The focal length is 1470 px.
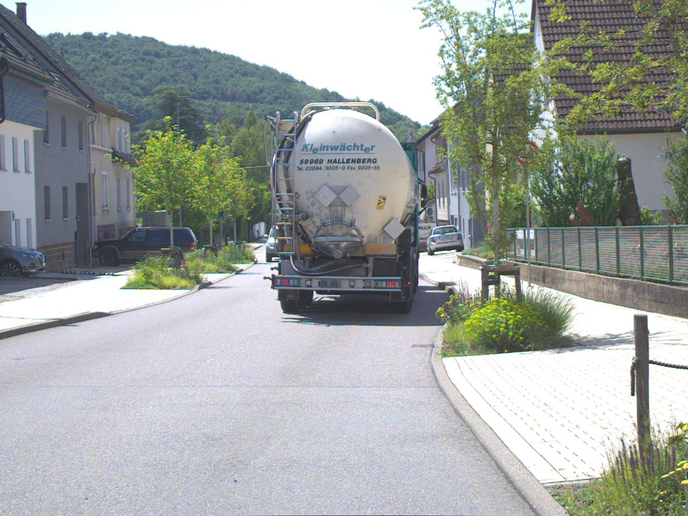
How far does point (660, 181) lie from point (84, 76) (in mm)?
30274

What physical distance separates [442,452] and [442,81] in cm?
967

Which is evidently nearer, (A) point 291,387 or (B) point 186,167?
(A) point 291,387

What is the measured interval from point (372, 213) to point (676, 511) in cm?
1842

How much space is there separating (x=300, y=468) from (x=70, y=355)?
10.0 meters

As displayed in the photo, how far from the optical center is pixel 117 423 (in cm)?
1242

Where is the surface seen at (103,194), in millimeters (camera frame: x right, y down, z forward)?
(-10569, -2791, 64819)

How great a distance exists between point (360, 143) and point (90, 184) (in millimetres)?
40715

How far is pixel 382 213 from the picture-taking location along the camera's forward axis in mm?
25900

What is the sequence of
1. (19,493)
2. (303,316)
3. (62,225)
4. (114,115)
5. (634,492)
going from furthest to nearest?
(114,115)
(62,225)
(303,316)
(19,493)
(634,492)

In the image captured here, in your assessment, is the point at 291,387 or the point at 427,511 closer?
the point at 427,511

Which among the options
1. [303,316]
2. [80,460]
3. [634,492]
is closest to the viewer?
[634,492]

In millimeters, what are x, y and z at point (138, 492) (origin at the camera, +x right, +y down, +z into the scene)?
(-1252, 1420, 8989)

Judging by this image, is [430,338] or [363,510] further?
[430,338]

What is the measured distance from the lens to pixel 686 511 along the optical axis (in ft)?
24.1

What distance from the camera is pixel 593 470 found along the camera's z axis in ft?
30.9

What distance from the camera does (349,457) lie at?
10.4 meters

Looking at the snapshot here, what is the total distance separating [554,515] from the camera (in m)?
7.95

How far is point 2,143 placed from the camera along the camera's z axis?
4562 centimetres

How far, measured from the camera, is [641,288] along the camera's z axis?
24.8m

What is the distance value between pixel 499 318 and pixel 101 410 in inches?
268

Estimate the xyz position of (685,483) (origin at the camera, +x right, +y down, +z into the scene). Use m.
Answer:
(1.76, 1.16, 7.59)

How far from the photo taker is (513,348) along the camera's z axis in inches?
734
